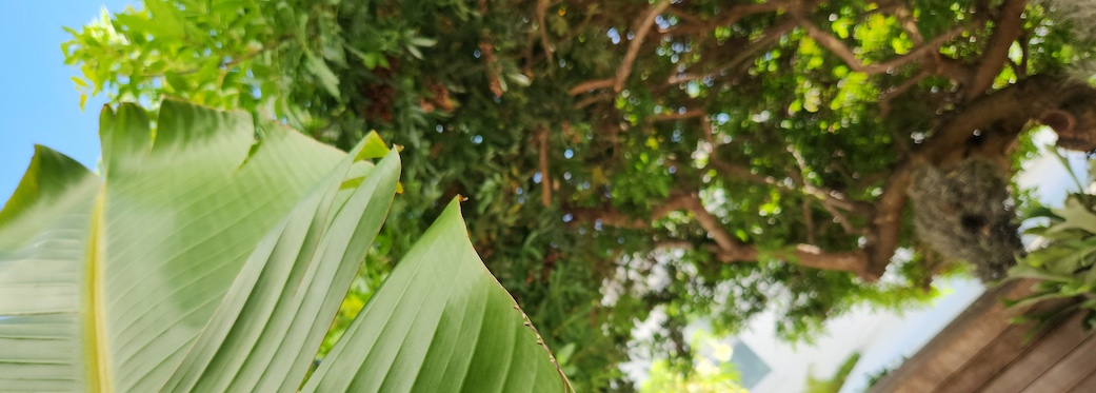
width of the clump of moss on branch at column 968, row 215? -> 24 cm
